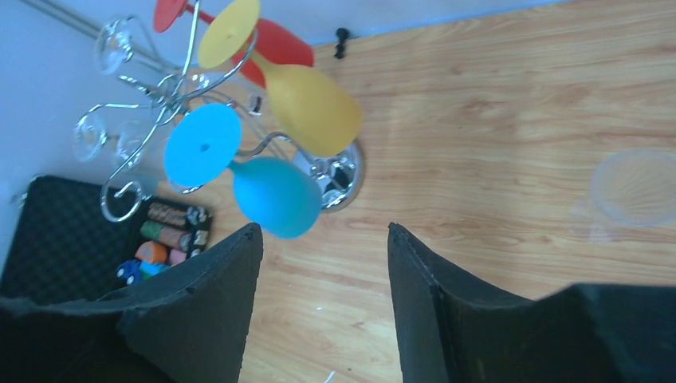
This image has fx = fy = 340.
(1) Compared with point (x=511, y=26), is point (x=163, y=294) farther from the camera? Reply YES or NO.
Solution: NO
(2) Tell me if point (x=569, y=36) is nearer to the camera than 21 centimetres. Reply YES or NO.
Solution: NO
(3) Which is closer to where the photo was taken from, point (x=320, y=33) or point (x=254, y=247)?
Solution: point (x=254, y=247)
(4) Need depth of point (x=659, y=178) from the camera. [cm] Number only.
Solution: 39.0
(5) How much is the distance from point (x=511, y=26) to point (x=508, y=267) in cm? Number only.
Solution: 35.1
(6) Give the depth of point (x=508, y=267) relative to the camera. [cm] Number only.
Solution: 44.9
